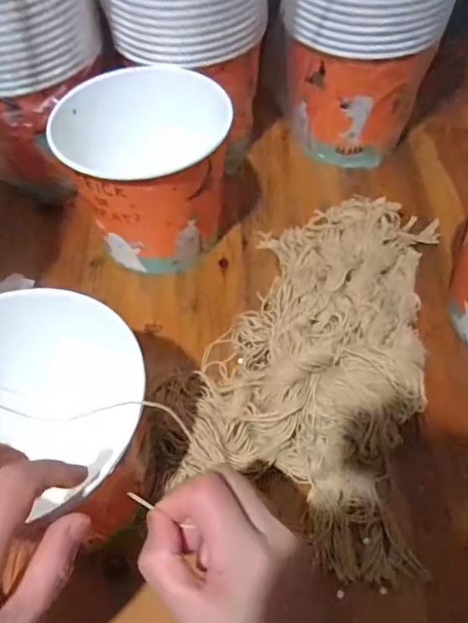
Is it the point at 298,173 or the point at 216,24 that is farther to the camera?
the point at 298,173

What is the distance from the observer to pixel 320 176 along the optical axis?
24.11 inches

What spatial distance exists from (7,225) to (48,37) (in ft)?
0.647

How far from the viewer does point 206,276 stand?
529 mm

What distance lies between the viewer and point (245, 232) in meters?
0.564

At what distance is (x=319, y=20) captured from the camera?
510 millimetres

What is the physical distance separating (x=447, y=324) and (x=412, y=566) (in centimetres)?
23.1

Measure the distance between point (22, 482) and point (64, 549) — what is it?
40mm

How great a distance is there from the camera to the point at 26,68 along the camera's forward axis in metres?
0.483

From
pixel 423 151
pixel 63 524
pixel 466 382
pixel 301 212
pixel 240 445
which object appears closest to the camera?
pixel 63 524

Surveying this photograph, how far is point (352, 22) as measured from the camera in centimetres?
50.1

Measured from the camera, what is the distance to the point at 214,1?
1.600ft

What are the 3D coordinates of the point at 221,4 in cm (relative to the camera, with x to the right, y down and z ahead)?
(-1.3, -28.2, 49.3)

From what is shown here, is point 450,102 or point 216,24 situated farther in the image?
point 450,102

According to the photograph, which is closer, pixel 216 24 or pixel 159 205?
pixel 159 205

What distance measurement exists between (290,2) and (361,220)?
8.92 inches

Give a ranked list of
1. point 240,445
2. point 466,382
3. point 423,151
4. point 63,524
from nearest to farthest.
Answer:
point 63,524, point 240,445, point 466,382, point 423,151

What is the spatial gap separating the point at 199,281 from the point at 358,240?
0.540ft

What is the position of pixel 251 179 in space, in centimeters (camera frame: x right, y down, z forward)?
(2.1, -15.7, 62.2)

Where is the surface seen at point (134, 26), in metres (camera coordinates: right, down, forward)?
(-0.097, -0.273, 0.509)

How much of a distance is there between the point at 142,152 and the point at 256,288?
0.580 ft

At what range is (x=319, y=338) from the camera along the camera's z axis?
396 mm

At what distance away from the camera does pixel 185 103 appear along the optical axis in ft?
1.602
